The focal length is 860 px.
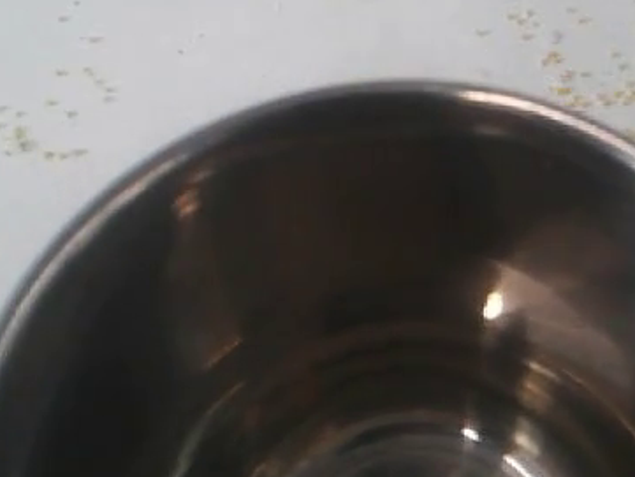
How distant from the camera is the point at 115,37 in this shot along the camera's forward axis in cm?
19.9

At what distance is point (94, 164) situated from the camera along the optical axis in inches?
7.07

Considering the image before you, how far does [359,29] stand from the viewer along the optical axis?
19.2cm

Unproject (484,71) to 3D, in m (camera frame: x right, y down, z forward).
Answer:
(0.036, -0.036, 0.181)

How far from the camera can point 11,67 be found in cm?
19.7

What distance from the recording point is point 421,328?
0.114 meters

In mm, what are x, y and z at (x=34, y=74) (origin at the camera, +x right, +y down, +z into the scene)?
(-62, -36, 196)

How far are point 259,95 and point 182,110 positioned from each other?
0.016 m

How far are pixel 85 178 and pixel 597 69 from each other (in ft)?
0.354

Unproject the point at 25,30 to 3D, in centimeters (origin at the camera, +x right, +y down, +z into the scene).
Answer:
(-6.6, -4.8, 20.4)

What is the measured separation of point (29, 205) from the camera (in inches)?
6.93

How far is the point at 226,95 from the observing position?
186 millimetres

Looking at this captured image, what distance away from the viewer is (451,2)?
0.193m

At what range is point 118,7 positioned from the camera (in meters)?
0.204

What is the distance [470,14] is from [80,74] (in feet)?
0.287
